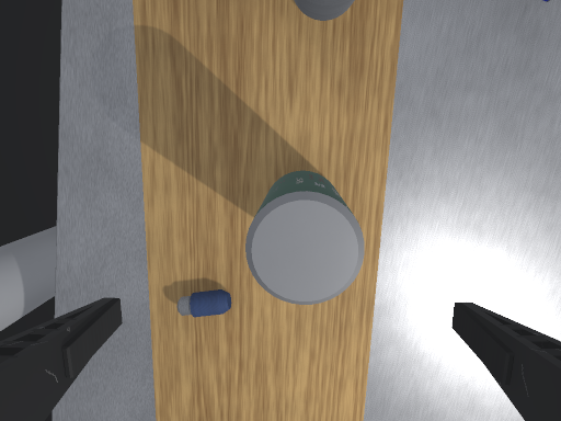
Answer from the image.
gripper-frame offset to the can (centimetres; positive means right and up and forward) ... +1.0, +0.2, +7.5
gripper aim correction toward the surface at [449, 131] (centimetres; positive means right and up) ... +13.6, +6.3
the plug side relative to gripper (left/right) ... left
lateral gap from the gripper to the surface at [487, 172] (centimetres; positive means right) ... +17.0
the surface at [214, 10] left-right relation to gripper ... left
